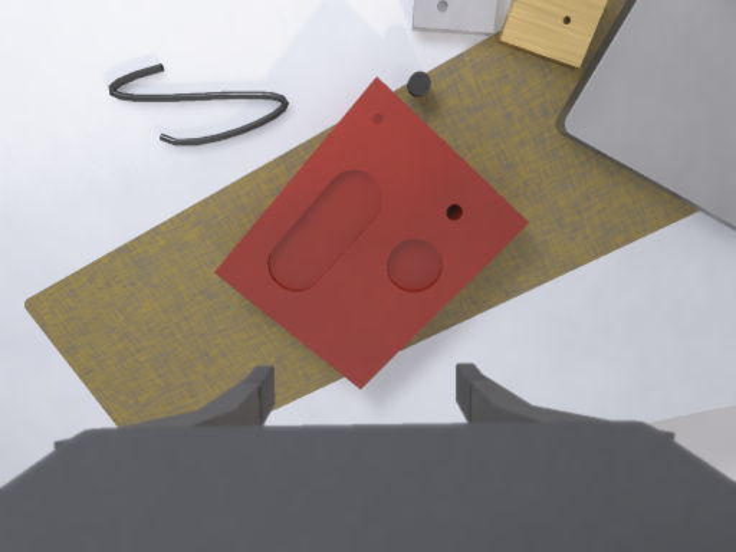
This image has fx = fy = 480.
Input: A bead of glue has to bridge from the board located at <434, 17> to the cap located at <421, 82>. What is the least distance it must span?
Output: Roughly 0.032 meters
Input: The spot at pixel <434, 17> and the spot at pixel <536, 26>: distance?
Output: Roughly 0.078 meters
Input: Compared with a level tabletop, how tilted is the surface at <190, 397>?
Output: Roughly 0 degrees
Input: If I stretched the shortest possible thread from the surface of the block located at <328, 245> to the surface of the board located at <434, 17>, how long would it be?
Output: Roughly 0.046 meters
